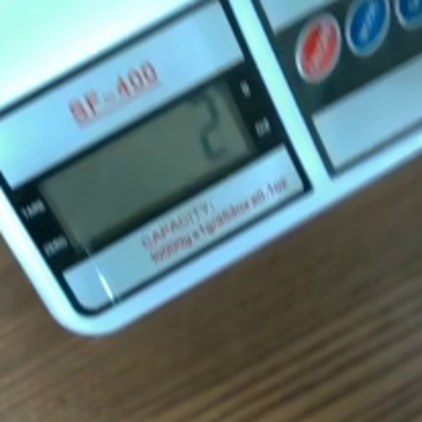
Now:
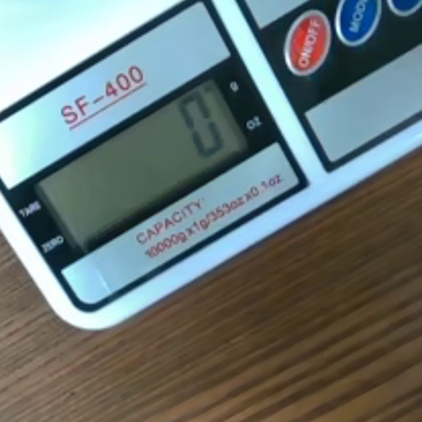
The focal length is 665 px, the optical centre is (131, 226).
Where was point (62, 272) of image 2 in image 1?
[63, 274]
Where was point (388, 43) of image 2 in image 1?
[391, 53]
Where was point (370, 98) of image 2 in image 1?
[373, 107]
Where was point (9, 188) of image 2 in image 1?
[11, 186]
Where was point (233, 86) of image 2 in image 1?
[244, 89]
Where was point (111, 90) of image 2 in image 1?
[122, 87]
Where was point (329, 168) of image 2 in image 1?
[332, 174]
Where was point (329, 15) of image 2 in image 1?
[340, 22]
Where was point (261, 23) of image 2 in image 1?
[275, 26]
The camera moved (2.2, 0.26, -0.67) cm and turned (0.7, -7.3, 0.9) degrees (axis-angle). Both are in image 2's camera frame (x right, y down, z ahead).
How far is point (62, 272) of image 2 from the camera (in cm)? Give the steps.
Same point in image 1: (63, 274)
Lens distortion: small
Without the rotation = (63, 274) rotated by (-0.7, 7.3, -0.9) degrees = (149, 282)
Shift in x = 149 - 62 = 87 px
Pixels from centre = 149 - 131 = 18 px
Depth = (focal length * move right - pixels from centre * move ahead) / shift = (665 * 2.2 - 18 * (-0.67)) / 87 = (1463 - (-12.06)) / 87 = 1475.06 / 87 = 17.0 cm
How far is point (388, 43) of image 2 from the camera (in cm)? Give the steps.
Same point in image 1: (391, 53)
Lens distortion: small
Without the rotation = (391, 53) rotated by (-0.7, 7.3, -0.9) degrees = (490, 46)
Shift in x = 490 - 388 = 102 px
Pixels from centre = 490 - 131 = 359 px
Depth = (focal length * move right - pixels from centre * move ahead) / shift = (665 * 2.2 - 359 * (-0.67)) / 102 = (1463 - (-240.53)) / 102 = 1703.53 / 102 = 16.7 cm
